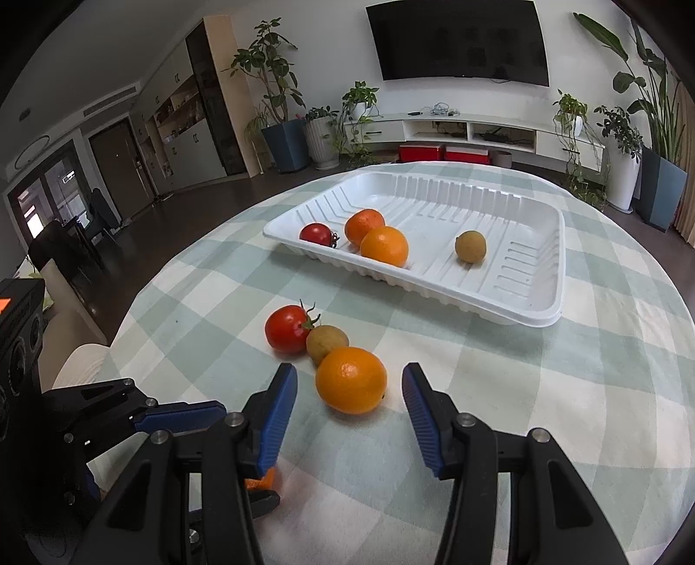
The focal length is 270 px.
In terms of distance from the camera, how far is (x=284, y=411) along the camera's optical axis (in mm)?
98

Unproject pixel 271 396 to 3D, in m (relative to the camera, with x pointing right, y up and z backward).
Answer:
(-0.029, -0.036, -0.094)

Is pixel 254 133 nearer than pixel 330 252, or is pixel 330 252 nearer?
pixel 330 252

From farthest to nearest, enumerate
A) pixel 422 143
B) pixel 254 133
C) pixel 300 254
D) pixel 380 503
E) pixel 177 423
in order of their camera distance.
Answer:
pixel 254 133 > pixel 422 143 > pixel 300 254 > pixel 177 423 > pixel 380 503

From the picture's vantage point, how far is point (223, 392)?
0.167 metres

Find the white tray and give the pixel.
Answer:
(539, 304)

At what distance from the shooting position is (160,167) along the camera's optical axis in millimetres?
3540

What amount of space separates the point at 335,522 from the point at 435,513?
0.158 ft

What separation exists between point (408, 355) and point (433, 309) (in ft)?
0.137

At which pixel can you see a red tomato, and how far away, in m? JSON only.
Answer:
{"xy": [288, 328], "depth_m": 0.168}

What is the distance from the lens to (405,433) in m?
0.127

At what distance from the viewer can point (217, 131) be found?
2.475 m

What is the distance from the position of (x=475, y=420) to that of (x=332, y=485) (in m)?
0.082

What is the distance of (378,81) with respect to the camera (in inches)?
65.83

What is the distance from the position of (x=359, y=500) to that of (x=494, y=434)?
78mm

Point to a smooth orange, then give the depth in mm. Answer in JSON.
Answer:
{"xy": [351, 380], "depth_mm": 126}

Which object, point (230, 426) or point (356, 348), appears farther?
point (356, 348)

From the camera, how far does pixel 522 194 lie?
0.302m

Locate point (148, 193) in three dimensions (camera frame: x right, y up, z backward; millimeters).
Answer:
(-3955, 2125, -3845)

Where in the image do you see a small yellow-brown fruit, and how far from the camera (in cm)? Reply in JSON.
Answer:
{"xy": [327, 343], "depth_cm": 15.7}

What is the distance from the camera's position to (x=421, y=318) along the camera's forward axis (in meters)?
0.180
